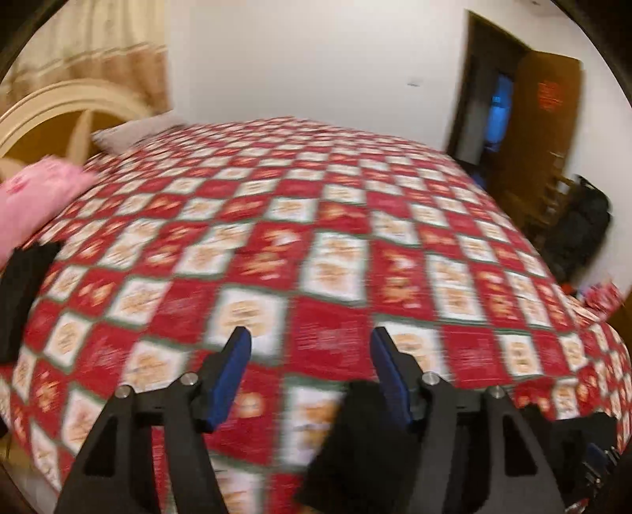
The estimated depth of the spot at <235, 171> from the camera is 572 mm.
The estimated distance from the spot at <363, 376> to the spot at <235, 171> is 560 mm.
Looking at the spot at <295, 79> and the spot at <308, 415>, the one further back is the spot at <295, 79>.
Of the spot at <348, 70> and the spot at <509, 299>, the one nearer the lens is the spot at <509, 299>.
Relative to the camera, the spot at <348, 120> sits at a depth of 1731 mm.
Along the camera's viewing axis, the spot at <363, 376> is 219 mm out.
